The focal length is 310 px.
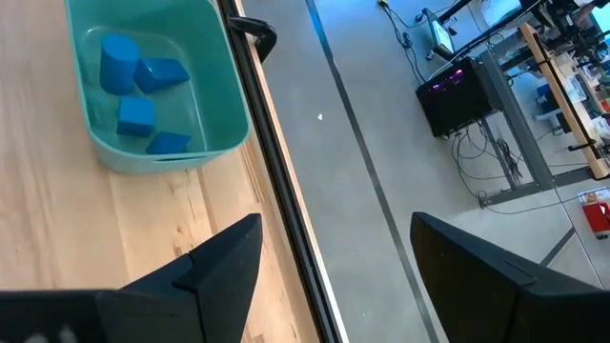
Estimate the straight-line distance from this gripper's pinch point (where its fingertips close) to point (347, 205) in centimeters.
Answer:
164.8

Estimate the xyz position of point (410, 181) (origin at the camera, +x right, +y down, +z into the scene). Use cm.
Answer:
(70.9, 6.7, 221.0)

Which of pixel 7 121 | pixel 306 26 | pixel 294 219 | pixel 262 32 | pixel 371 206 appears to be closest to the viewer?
pixel 7 121

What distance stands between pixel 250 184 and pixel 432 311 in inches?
73.20

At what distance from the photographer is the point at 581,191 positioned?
4013 mm

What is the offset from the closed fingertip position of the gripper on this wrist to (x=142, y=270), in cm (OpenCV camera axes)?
(-17.4, 7.6, 18.7)

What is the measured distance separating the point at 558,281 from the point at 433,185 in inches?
97.94

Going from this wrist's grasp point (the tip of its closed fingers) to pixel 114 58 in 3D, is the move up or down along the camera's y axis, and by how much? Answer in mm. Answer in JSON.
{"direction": "up", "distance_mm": 125}

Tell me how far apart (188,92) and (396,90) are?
2420mm

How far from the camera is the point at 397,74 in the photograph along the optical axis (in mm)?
2676

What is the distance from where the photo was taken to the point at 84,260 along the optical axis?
27.2 cm

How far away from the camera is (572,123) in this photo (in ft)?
7.28

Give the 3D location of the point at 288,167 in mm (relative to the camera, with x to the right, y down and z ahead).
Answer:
(-31, -7, 426)

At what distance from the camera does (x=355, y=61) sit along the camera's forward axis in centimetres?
233.5

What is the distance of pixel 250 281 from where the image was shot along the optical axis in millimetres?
90

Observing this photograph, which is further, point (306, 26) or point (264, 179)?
point (306, 26)

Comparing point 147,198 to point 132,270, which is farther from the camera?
point 147,198

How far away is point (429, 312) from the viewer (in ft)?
6.04

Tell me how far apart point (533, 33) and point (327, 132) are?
1857 millimetres

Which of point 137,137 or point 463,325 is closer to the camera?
point 463,325

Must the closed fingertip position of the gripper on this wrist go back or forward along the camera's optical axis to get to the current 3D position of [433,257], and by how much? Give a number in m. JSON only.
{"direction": "back", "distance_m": 0.020}

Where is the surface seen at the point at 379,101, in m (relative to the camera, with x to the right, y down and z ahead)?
(0.521, -0.537, 2.343)

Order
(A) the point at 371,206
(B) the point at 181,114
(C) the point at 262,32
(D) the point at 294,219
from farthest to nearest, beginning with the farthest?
(A) the point at 371,206
(C) the point at 262,32
(D) the point at 294,219
(B) the point at 181,114

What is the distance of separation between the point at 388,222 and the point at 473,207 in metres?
1.16

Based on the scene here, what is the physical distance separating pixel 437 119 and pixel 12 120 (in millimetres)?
2767

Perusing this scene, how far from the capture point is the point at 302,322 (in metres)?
0.38

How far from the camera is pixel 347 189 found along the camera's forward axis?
1.78 m
